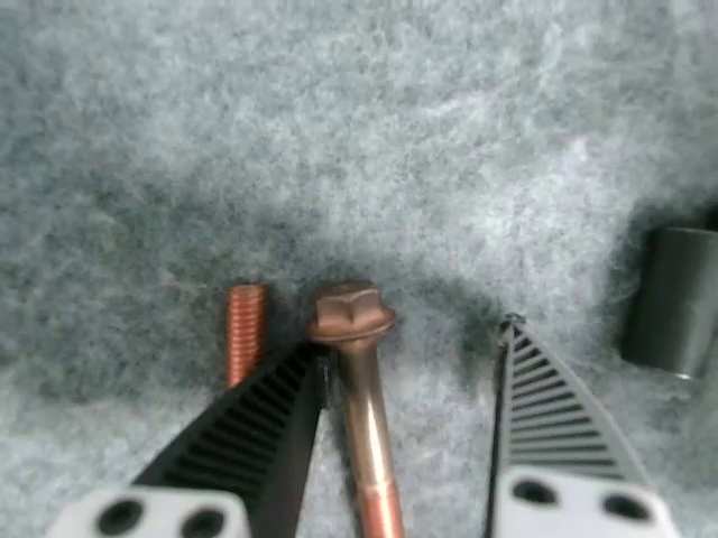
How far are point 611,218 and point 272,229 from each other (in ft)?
0.275

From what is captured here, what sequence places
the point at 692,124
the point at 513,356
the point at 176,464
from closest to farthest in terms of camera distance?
the point at 176,464
the point at 513,356
the point at 692,124

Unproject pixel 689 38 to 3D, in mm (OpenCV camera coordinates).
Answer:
(83, -58, 127)

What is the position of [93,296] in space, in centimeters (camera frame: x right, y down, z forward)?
(-6.3, 0.7, 12.1)

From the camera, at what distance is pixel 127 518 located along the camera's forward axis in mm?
73

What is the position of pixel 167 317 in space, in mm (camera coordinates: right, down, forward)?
(-46, 12, 121)

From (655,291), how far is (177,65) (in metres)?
0.129

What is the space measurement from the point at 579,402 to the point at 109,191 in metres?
0.111

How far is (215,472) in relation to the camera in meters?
0.085

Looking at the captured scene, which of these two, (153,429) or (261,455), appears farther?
(153,429)

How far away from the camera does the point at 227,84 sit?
0.119 m

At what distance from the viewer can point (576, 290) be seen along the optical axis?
12.7 cm

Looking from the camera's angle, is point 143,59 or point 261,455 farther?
point 143,59

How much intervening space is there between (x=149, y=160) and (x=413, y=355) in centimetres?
7.9

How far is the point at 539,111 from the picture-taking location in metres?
0.127

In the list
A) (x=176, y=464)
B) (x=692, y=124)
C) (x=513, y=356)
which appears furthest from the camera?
(x=692, y=124)

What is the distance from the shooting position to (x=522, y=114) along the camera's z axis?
0.126 m

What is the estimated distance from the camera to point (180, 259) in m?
0.120

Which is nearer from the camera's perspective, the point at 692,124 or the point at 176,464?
the point at 176,464

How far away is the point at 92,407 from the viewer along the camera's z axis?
122mm

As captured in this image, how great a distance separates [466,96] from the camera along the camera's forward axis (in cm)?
12.5

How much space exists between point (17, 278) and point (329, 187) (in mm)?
76

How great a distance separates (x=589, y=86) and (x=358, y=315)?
0.082 m
